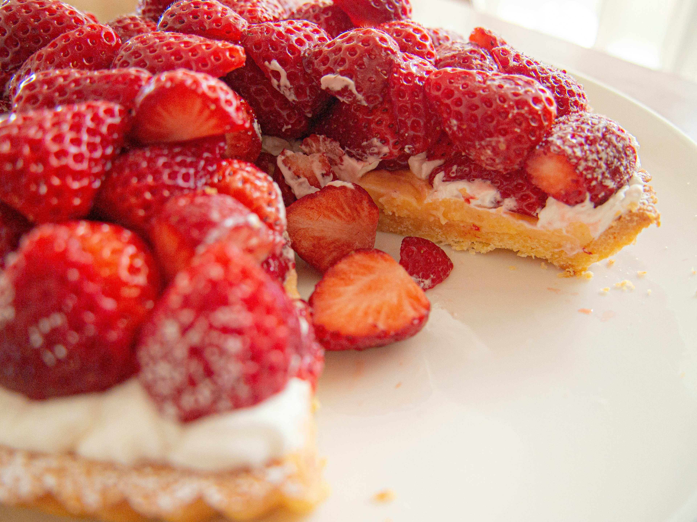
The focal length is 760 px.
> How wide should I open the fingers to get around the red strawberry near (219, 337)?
0.03 m
